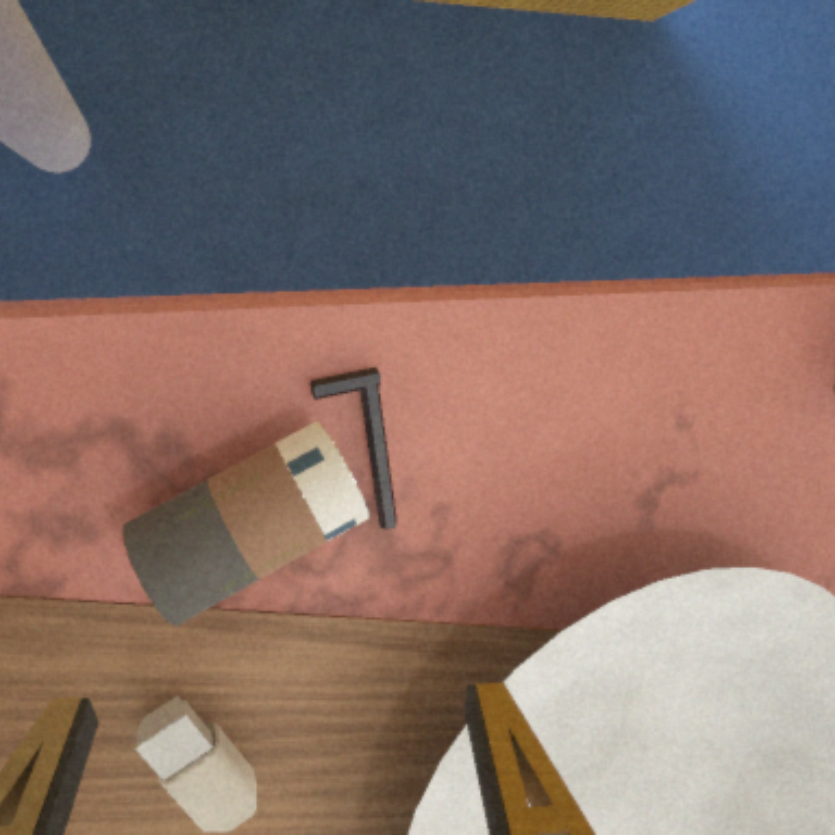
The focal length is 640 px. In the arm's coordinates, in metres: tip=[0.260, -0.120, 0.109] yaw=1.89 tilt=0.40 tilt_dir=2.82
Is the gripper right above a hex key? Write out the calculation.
Hex key: pixel (372, 431)
Going straight down, the gripper lands at: (248, 582)
Offset right in the picture ≈ 0.034 m
Offset up in the picture ≈ 0.031 m
Picture right, in the arm's axes = (cos(yaw), sin(yaw)) = (cos(1.89), sin(1.89)) = (-0.314, 0.949)
Picture up, in the arm's axes = (-sin(yaw), cos(yaw)) = (-0.949, -0.314)
Move = offset right × picture right + offset up × picture up = 0.034 × (-0.314, 0.949) + 0.031 × (-0.949, -0.314) = (-0.040, 0.023) m
New position = tip + move = (0.260, -0.120) + (-0.040, 0.023) = (0.220, -0.097) m
Length of the move = √((-0.040)² + 0.023²) = 0.046 m
Lined up (within 0.02 m)? 0.046 ≥ 0.02, so no
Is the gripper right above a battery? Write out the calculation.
Battery: pixel (242, 525)
Going straight down, the gripper lands at: (248, 582)
Offset right in the picture ≈ -0.001 m
Offset up in the picture ≈ 0.019 m
Picture right, in the arm's axes = (cos(yaw), sin(yaw)) = (cos(1.89), sin(1.89)) = (-0.314, 0.949)
Picture up, in the arm's axes = (-sin(yaw), cos(yaw)) = (-0.949, -0.314)
Move = offset right × picture right + offset up × picture up = -0.001 × (-0.314, 0.949) + 0.019 × (-0.949, -0.314) = (-0.018, -0.007) m
New position = tip + move = (0.260, -0.120) + (-0.018, -0.007) = (0.242, -0.127) m
Length of the move = √((-0.018)² + (-0.007)²) = 0.019 m
Lined up (within 0.02 m)? 0.019 < 0.02, so yes
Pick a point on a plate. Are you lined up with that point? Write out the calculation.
Plate: pixel (699, 714)
Going straight down, the gripper lands at: (248, 582)
Offset right in the picture ≈ 0.149 m
Offset up in the picture ≈ -0.080 m
Picture right, in the arm's axes = (cos(yaw), sin(yaw)) = (cos(1.89), sin(1.89)) = (-0.314, 0.949)
Picture up, in the arm's axes = (-sin(yaw), cos(yaw)) = (-0.949, -0.314)
Move = offset right × picture right + offset up × picture up = 0.149 × (-0.314, 0.949) + (-0.080) × (-0.949, -0.314) = (0.029, 0.167) m
New position = tip + move = (0.260, -0.120) + (0.029, 0.167) = (0.289, 0.047) m
Length of the move = √(0.029² + 0.167²) = 0.169 m
Lined up (within 0.02 m)? 0.169 ≥ 0.02, so no
